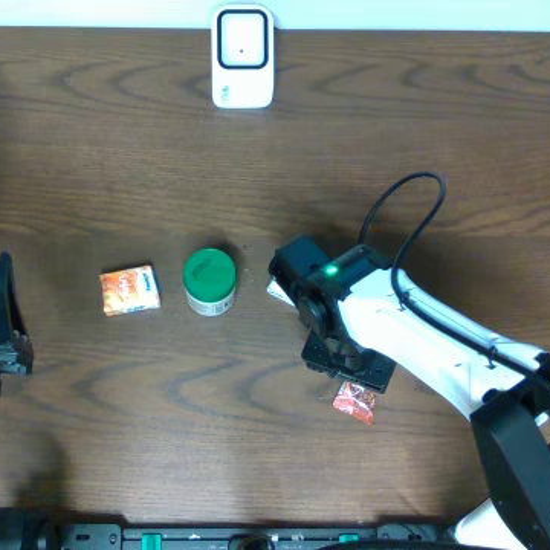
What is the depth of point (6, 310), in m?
0.469
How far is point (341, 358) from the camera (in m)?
0.742
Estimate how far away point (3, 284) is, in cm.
47.9
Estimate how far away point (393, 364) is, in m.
0.769
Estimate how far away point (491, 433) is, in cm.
44.0
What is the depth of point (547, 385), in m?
0.479
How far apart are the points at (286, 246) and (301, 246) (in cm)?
1.6
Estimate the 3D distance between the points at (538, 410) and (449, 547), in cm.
29.9
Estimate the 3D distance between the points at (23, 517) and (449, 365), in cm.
45.1
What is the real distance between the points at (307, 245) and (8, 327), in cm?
35.5
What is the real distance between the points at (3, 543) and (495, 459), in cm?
47.3
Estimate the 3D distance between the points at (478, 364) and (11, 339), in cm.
32.1
